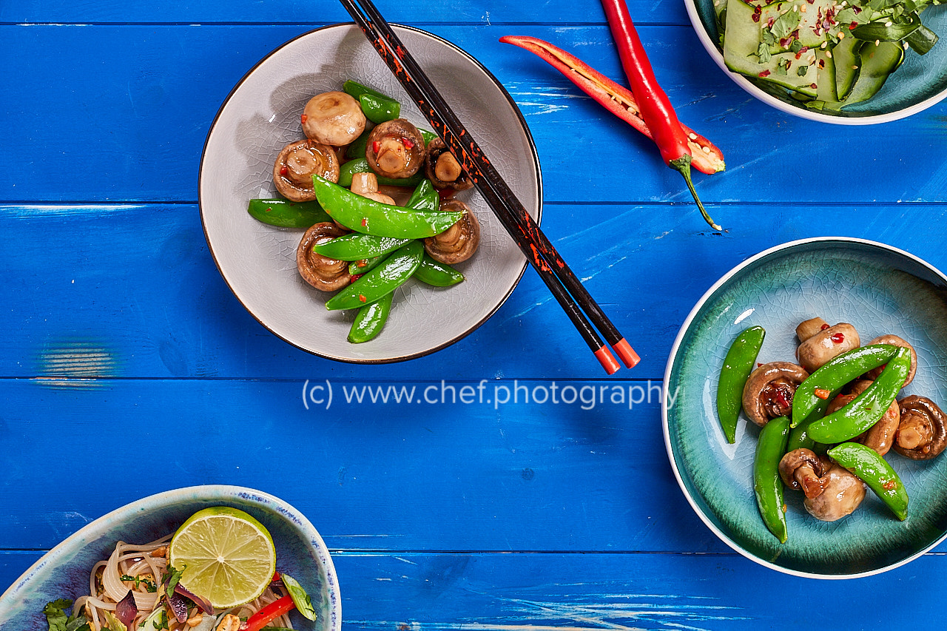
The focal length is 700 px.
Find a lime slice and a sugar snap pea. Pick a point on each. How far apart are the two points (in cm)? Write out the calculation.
Lime slice: pixel (223, 556), depth ≈ 32.5 cm
Sugar snap pea: pixel (379, 213), depth ≈ 32.3 cm
Offset across the image ≈ 17.4 cm
Depth offset = 32.5 − 32.3 = 0.2 cm
Distance = √(offset across the image² + depth offset²) = √(17.4² + 0.2²) = 17.4 cm
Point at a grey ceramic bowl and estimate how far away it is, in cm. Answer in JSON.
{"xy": [274, 246], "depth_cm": 35.5}
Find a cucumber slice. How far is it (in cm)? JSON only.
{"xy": [874, 68], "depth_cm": 33.9}
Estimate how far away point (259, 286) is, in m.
0.343
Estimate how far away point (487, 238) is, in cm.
35.7
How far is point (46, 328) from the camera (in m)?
0.375
